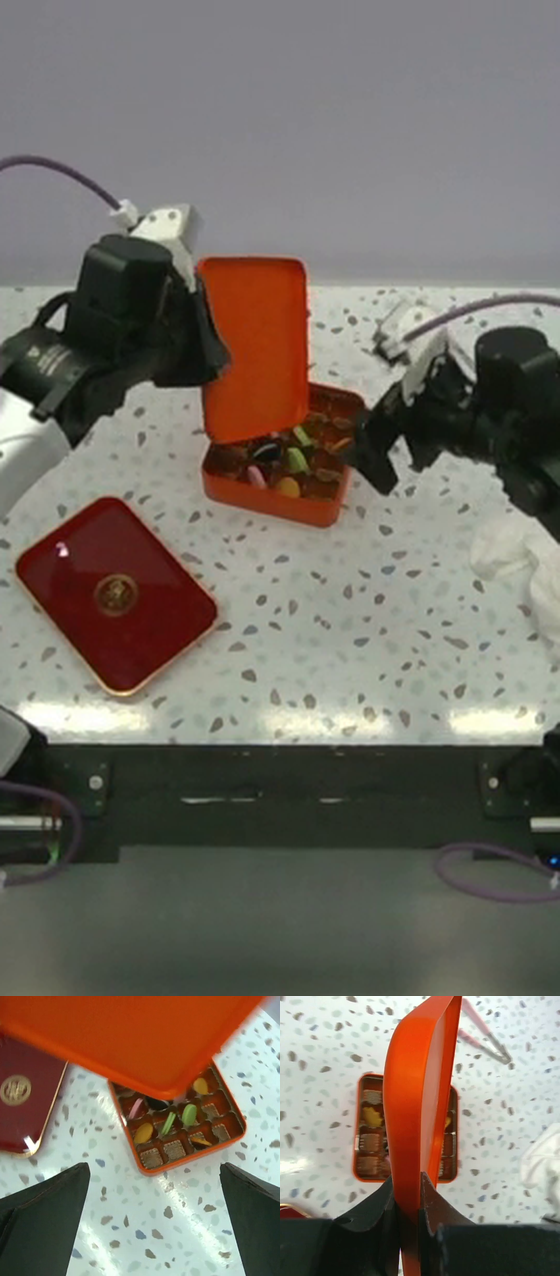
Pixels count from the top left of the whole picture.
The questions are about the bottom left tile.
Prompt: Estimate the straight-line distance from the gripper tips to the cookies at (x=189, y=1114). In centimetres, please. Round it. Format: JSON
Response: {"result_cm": 24}

